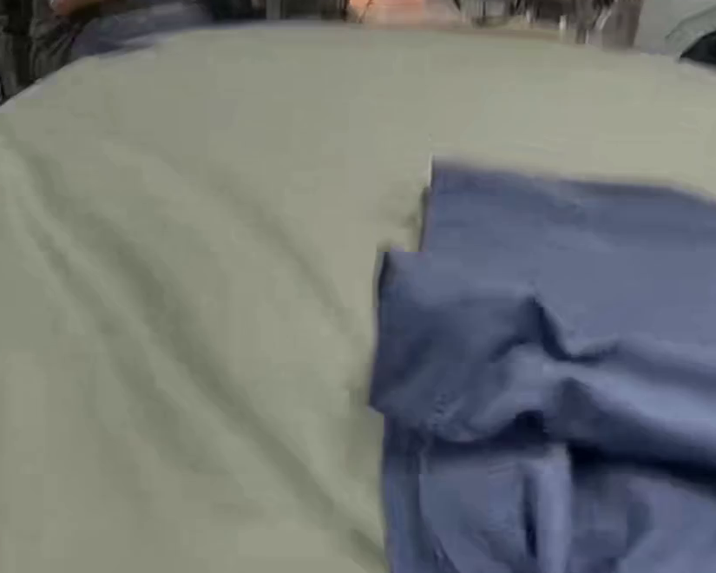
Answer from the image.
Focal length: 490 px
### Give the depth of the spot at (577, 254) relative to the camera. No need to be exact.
The camera is 8 in from the spot at (577, 254).

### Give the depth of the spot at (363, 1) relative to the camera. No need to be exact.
The camera is 58 in from the spot at (363, 1).

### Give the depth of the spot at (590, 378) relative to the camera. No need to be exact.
The camera is 5 in from the spot at (590, 378).

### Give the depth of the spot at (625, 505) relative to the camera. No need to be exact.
The camera is 4 in from the spot at (625, 505).

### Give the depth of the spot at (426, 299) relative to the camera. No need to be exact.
The camera is 7 in from the spot at (426, 299).

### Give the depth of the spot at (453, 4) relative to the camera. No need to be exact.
The camera is 55 in from the spot at (453, 4).

